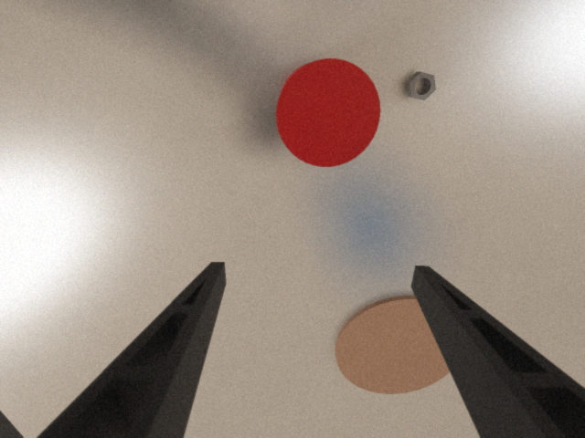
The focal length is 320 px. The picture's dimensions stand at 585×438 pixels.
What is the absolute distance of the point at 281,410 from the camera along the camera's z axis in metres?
0.290

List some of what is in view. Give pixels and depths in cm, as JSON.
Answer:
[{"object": "coaster", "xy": [389, 348], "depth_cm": 25.3}, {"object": "cylinder", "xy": [327, 112], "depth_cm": 12.0}, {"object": "nut", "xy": [428, 88], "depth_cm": 17.2}]

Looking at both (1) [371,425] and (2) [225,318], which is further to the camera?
(1) [371,425]

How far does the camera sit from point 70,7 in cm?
15.9

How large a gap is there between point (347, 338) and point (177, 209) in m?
0.158

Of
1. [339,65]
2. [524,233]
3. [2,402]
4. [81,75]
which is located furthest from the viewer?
[2,402]

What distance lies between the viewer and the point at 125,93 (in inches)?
6.92

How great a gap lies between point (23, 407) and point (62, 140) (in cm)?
25.8

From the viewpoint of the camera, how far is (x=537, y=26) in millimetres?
164

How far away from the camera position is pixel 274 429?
301 millimetres

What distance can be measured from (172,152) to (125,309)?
5.11 inches

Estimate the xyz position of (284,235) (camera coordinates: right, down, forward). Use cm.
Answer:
(-0.5, 1.1, 21.4)

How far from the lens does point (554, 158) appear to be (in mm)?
194

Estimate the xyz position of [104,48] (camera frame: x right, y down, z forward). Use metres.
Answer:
(-0.098, -0.089, 0.167)

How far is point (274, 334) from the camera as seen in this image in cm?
25.1

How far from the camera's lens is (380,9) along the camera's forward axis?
160 mm

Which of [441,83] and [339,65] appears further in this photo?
[441,83]

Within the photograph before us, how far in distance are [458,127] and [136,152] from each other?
0.189m
